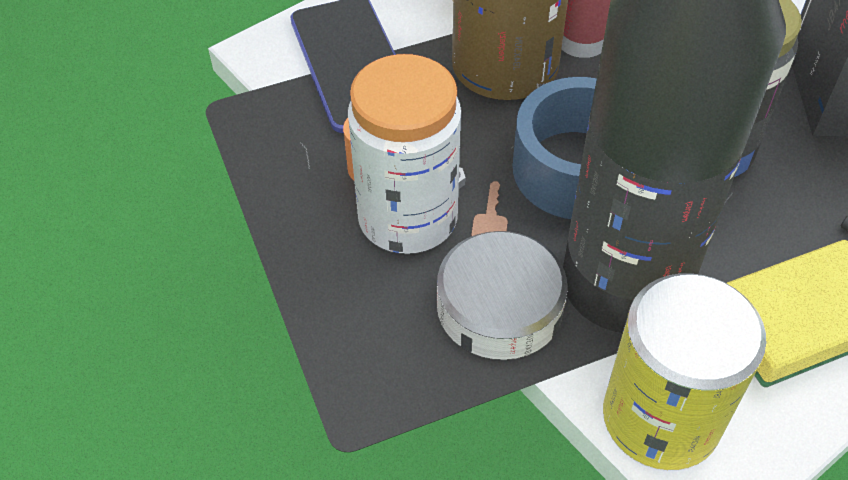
What depth would a depth sensor at the camera report for the jar at column 405, row 152? Reply in plain English.

24.1 inches or so.

Find the depth of the phone at column 339, row 49. Reply in plain English.

About 32.2 inches from the camera.

Does the key at column 490, row 215 lie farther from the camera than pixel column 283, row 3?

no

